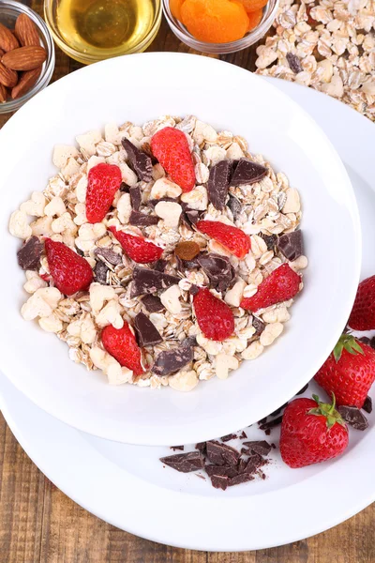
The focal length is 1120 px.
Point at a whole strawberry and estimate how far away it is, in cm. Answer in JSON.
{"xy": [311, 433], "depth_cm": 63.4}
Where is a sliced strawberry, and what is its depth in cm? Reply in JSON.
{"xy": [174, 156], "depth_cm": 59.2}
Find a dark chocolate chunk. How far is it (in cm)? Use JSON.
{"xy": [218, 184], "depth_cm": 59.6}
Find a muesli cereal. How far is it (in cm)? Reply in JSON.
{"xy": [161, 253], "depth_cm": 60.0}
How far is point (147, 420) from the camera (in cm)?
58.7
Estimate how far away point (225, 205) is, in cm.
60.2
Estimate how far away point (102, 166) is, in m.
0.596
